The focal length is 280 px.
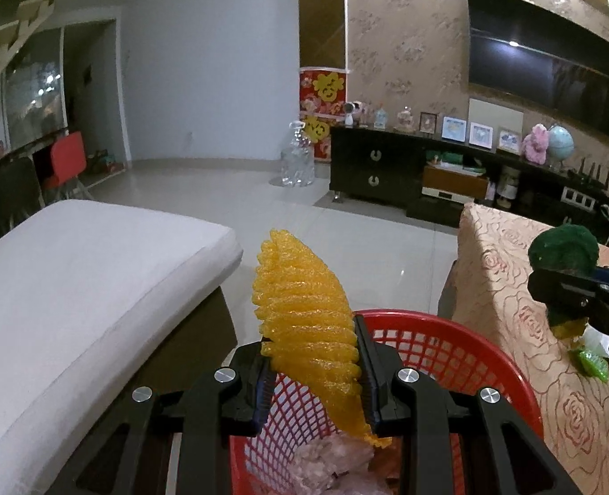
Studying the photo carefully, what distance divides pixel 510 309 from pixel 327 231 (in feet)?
3.426

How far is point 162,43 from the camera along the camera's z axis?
1923 millimetres

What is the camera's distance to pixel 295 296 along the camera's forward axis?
89mm

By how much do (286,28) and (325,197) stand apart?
1.310 m

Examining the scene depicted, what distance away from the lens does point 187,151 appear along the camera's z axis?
2.471 meters

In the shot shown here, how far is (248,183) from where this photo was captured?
192.8 cm

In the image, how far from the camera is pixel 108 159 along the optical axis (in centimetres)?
292.6

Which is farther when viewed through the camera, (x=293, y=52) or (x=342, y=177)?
(x=293, y=52)

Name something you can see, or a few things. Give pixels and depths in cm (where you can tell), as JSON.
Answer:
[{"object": "yellow foam fruit net", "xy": [307, 317]}, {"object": "rose-pattern cloth", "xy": [536, 362], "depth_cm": 21.0}, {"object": "red mesh basket", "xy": [469, 353]}, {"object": "small green wrapper", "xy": [592, 362]}, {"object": "white cushion", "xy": [68, 282]}]

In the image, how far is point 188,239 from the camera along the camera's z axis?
40.6 centimetres

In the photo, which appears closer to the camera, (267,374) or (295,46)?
(267,374)

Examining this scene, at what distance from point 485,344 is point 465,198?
1.346 metres

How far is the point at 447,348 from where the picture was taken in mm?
204

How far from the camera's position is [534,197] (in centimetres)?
99.8

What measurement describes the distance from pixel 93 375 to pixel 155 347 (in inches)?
4.34

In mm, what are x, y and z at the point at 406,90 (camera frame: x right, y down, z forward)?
(630, -997, 1459)

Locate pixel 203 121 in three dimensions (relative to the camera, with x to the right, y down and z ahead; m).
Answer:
(-0.929, -1.152, 2.222)

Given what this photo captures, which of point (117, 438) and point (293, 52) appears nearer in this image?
point (117, 438)
